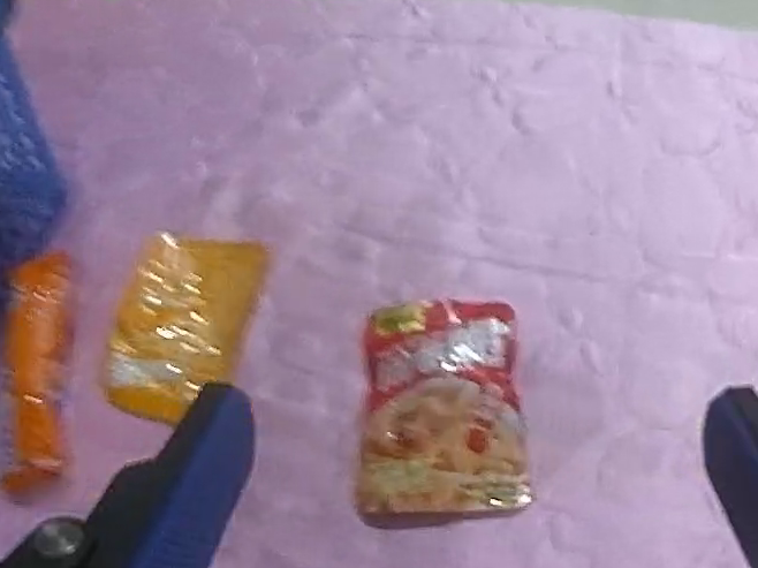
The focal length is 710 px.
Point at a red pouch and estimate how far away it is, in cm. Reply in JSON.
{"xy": [446, 409], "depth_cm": 24.8}
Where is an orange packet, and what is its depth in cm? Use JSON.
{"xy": [38, 373], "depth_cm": 24.1}
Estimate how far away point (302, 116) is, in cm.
36.1
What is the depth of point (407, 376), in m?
0.26
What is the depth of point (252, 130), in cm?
35.7
